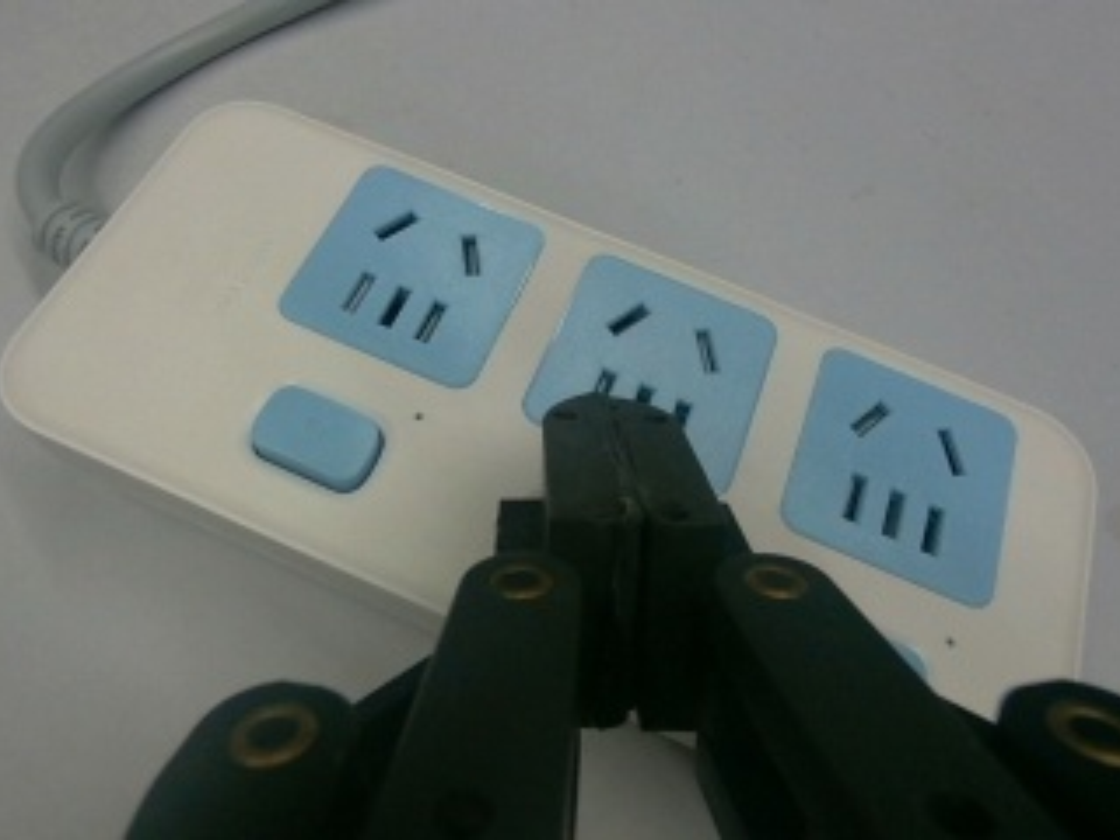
The estimate for the length of the blue switch button is 2 centimetres.
Seen from the camera, the strip lies at a depth of 11 centimetres.
